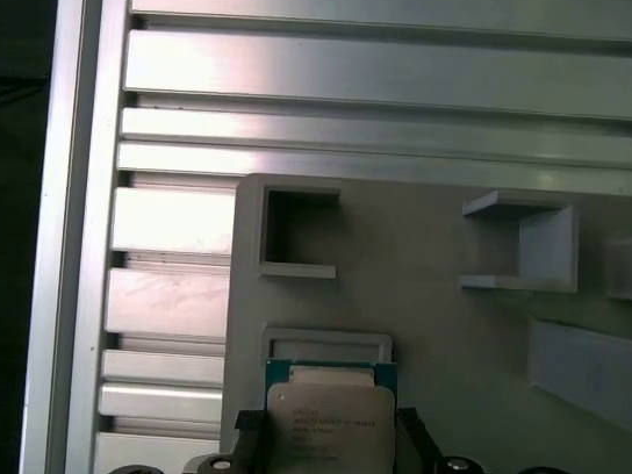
Comparing how far the silver table at [399, 70] and the cpu at [329, 453] are from the camera, the farther is the silver table.
Of point [19, 37] and point [120, 264], nearest the camera position is point [120, 264].
Point [207, 323] has a depth from the camera of 22.2 cm.
Going straight from the silver table at [399, 70] to the grey holder plate at [433, 314] covers 12.1 cm.
The grey holder plate at [433, 314] is at a depth of 21.7 cm.
The scene depth at point [350, 57] is 23.1 cm.
